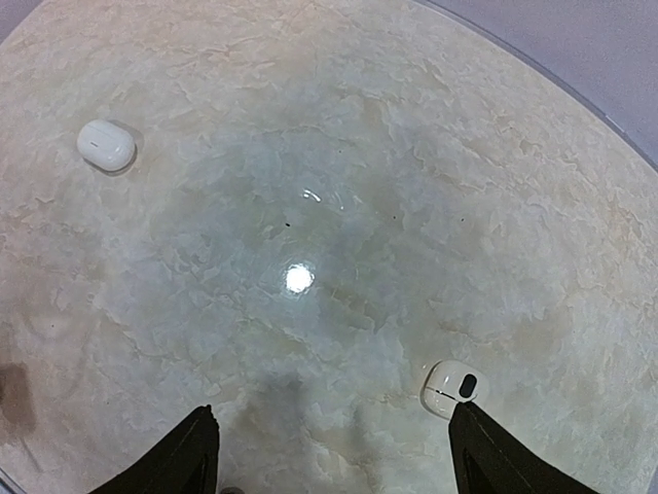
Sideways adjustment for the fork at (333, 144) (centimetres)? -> I can't find the fork in this picture.
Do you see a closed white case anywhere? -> Yes.
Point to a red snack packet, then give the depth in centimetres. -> I can't spot any red snack packet.
